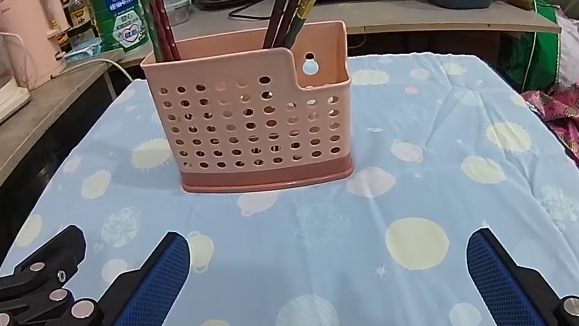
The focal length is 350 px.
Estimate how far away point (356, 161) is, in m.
0.365
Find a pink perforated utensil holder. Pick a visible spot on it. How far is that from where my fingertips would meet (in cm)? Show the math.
Where the fingertips would meet: at (331, 234), depth ≈ 12.9 cm
Pink perforated utensil holder: at (248, 115), depth ≈ 29.9 cm
Forward = object depth - fingertip depth = 29.9 - 12.9 = 17.0 cm
Right of the fingertips ≈ -7.3 cm
Down from the fingertips ≈ -5.7 cm
Total distance = √(forward² + right² + down²) = √(17.0² + (-7.3)² + (-5.7)²) = 19.4 cm
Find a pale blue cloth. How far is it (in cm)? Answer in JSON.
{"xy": [313, 289], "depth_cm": 24.8}
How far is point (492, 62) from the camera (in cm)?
84.7
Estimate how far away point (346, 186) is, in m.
0.335
